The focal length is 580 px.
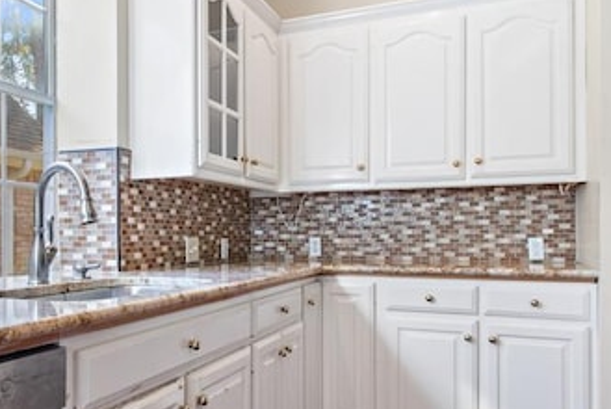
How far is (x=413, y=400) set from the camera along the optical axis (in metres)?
2.73

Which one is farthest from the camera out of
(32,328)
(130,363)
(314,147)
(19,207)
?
(314,147)

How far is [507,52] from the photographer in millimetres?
2963

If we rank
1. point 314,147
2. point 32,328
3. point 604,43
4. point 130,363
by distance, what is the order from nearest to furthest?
point 32,328, point 130,363, point 604,43, point 314,147

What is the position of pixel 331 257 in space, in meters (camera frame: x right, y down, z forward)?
(0.14, 0.32, 3.47)

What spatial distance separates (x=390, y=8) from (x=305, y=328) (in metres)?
1.69

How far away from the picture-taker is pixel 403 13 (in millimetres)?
3116

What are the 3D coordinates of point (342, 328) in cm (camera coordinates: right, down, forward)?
(17, 60, 283)

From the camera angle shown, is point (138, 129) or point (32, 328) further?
point (138, 129)

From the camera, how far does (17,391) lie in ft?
3.14

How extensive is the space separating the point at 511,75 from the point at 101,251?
2076 mm

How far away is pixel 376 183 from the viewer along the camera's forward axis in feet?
10.3

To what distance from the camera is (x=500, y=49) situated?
2974 mm

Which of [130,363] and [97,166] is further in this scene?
[97,166]

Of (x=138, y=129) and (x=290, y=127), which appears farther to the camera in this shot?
(x=290, y=127)

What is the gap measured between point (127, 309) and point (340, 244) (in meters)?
2.31

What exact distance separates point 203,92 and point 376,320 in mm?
1320

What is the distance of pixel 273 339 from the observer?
2.19 metres

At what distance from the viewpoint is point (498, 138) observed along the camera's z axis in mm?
2965

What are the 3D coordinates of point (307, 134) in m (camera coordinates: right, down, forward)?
(0.00, -0.38, 3.25)

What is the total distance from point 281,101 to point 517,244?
1470mm

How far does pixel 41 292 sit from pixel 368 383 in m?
1.68

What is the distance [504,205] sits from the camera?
3.24 m
